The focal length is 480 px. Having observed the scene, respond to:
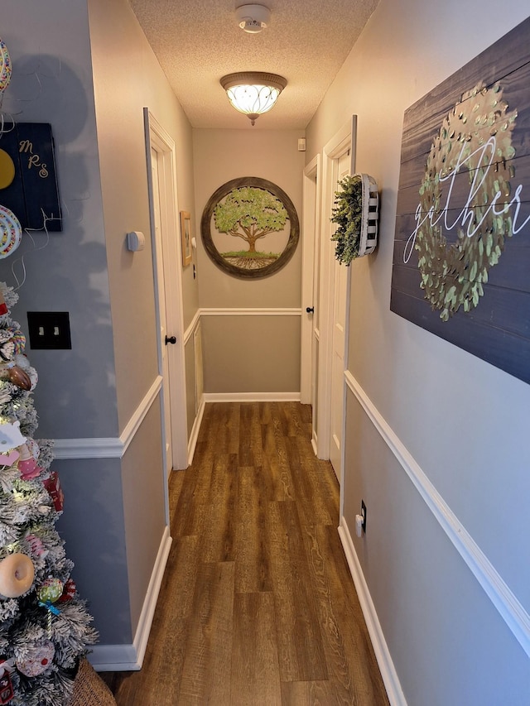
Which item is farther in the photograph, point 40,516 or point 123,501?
point 123,501

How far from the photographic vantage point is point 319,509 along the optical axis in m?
2.81

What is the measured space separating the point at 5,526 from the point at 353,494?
1577mm

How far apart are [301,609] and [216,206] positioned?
3.18 metres

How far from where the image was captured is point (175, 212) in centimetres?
294

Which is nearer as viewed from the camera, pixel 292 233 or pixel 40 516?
pixel 40 516

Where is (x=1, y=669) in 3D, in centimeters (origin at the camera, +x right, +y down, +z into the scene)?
(-60, 72, 110)

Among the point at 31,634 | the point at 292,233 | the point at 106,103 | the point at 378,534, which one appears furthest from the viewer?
the point at 292,233

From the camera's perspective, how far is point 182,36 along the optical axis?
208 centimetres

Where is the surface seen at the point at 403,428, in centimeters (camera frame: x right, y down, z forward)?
(44, 24, 154)

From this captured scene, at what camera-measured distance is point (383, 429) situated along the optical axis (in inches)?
67.8

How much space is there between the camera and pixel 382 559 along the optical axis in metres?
1.81

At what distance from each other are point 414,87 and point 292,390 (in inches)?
132

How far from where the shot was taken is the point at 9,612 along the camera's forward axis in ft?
3.67

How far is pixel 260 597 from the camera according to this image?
2.14 meters

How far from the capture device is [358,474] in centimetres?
216

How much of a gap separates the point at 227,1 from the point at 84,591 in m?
2.20

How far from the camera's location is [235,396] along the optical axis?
4.57 metres

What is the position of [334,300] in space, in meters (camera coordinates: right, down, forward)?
(0.44, -0.33, 3.05)

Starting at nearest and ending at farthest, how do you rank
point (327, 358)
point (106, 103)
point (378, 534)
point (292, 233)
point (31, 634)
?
point (31, 634) → point (106, 103) → point (378, 534) → point (327, 358) → point (292, 233)

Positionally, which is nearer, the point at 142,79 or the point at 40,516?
the point at 40,516

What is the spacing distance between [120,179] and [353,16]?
113cm

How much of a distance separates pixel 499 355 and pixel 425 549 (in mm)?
707
